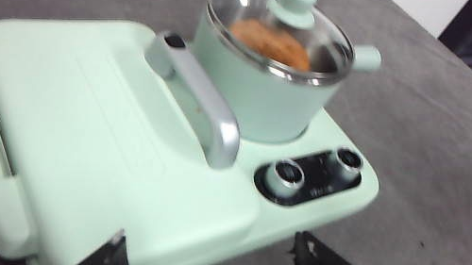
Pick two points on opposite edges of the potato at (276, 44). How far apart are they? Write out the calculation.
True span ≈ 8.5 cm
Endpoints: (232, 24), (309, 60)
Apparent span = sqrt((309 - 232)^2 + (60 - 24)^2) = 85 px
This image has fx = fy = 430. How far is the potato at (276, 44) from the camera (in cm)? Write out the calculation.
Depth = focal length * true span / apparent span = 430 * 8.5 / 85 = 43.0 cm
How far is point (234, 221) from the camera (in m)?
0.317
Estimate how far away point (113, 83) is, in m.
0.369
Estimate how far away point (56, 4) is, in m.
0.563
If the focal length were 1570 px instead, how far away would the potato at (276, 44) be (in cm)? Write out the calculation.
Depth = focal length * true span / apparent span = 1570 * 8.5 / 85 = 157.0 cm
